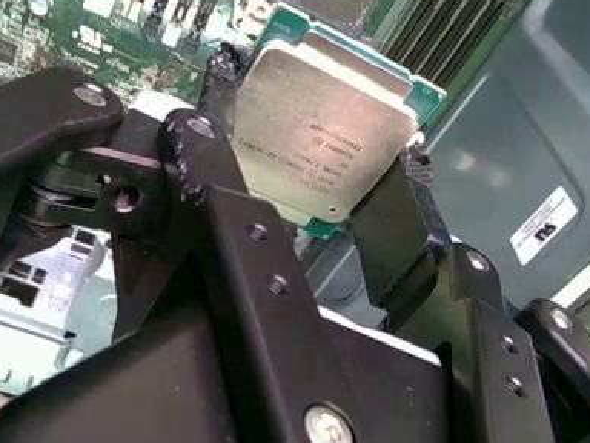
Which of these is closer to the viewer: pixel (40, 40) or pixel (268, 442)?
pixel (268, 442)
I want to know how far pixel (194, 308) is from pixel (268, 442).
1 inch
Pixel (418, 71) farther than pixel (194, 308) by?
9 inches
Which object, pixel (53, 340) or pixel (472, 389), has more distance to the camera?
pixel (53, 340)
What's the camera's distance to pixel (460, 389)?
4 inches
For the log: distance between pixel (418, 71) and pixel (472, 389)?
10 inches
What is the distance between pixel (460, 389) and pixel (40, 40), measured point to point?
11 inches
